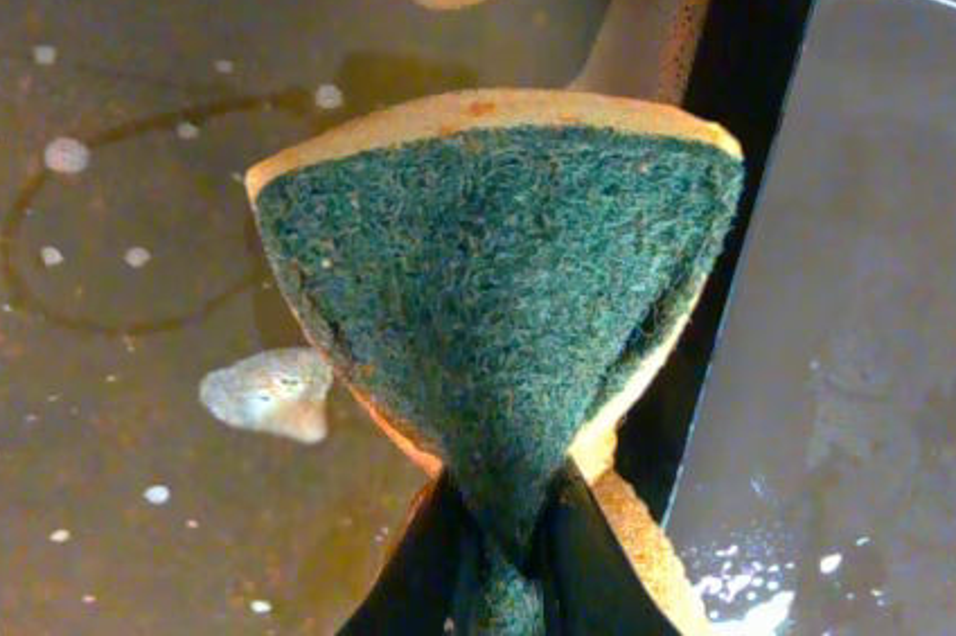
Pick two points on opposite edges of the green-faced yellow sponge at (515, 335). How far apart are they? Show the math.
Actual size ≈ 4.9 cm
Opposite edges: (370, 414), (733, 218)
Size in pixels = sqrt((733 - 370)^2 + (414 - 218)^2) = 413 px
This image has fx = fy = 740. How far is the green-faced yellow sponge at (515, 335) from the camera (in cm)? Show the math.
Distance = focal length * actual size / size in pixels = 740 * 4.9 / 413 = 8.8 cm
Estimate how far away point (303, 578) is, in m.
0.171
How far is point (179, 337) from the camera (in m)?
0.158
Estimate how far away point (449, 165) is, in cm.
8.1
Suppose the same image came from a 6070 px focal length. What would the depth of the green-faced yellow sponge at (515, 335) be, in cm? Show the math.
Distance = focal length * actual size / size in pixels = 6070 * 4.9 / 413 = 72.0 cm
